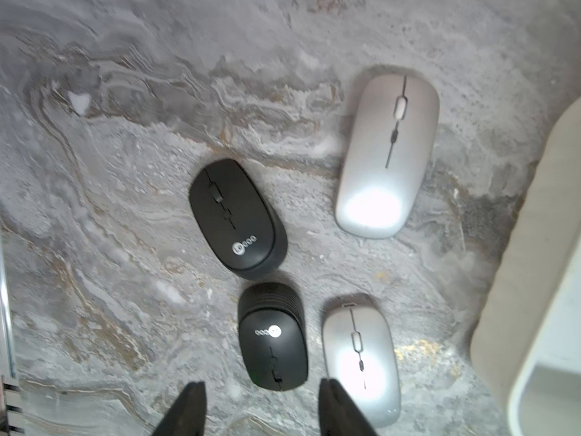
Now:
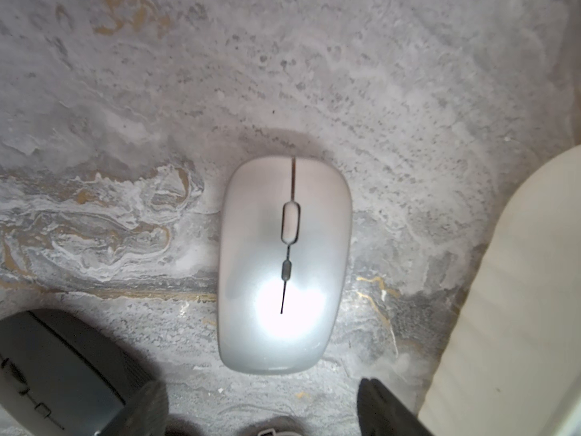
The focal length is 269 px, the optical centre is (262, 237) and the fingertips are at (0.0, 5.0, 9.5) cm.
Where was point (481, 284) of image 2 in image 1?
[536, 185]
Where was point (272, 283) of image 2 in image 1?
[381, 151]
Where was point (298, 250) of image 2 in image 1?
[402, 128]
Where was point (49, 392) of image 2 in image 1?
[233, 203]
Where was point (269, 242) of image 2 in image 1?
[384, 121]
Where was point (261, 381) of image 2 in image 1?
[352, 255]
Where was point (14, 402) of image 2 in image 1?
[206, 212]
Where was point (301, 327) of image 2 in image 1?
[395, 189]
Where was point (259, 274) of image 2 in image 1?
[374, 143]
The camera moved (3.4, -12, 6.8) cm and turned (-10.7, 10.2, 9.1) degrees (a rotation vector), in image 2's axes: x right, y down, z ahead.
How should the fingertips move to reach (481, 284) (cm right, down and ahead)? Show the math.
In image 1: (536, 185)
Lens distortion: small
With the camera's turn undone = (536, 185) rotated by (10.7, -10.2, -9.1) degrees = (452, 106)
Shift in y = 106 − 284 = -178 px
Pixels from centre = 106 − 237 = -131 px
Depth = (focal length × move down − pixels from centre × move ahead) / shift = (269 × (-12) − (-131) × 6.8) / (-178) = (-3228 − (-890.8)) / (-178) = -2337.2 / (-178) = 13.1 cm
Right of the camera ≈ 10.7 cm
Down from the camera ≈ 2.1 cm
From the fingertips = (right, down, depth) − fingertips = (10.7, 2.1, 13.1) − (0.0, 5.0, 9.5) = (10.7, -2.9, 3.6) cm
Between the fingers? no
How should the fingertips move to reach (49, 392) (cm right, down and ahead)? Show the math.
In image 1: (233, 203)
Lens distortion: small
With the camera's turn undone = (233, 203) rotated by (10.7, -10.2, -9.1) degrees = (171, 157)
Shift in y = 157 − 392 = -235 px
Pixels from centre = 157 − 237 = -80 px
Depth = (focal length × move down − pixels from centre × move ahead) / shift = (269 × (-12) − (-80) × 6.8) / (-235) = (-3228 − (-544)) / (-235) = -2684 / (-235) = 11.4 cm
Right of the camera ≈ -9.0 cm
Down from the camera ≈ 6.2 cm
From the fingertips = (right, down, depth) − fingertips = (-9.0, 6.2, 11.4) − (0.0, 5.0, 9.5) = (-9.0, 1.2, 1.9) cm
Between the fingers? no
